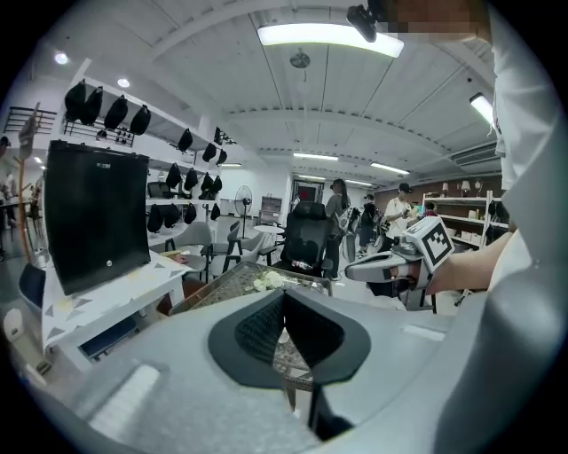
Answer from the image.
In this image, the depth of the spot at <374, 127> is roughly 1.94 m.
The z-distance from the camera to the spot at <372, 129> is 1.99 m.
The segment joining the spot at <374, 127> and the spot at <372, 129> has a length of 0.06 m.
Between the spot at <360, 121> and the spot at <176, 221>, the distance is 3.35 m.
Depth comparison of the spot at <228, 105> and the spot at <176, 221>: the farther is the spot at <228, 105>.
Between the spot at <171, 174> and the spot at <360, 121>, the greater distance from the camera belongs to the spot at <360, 121>.
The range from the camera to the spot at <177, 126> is 1.03 m.
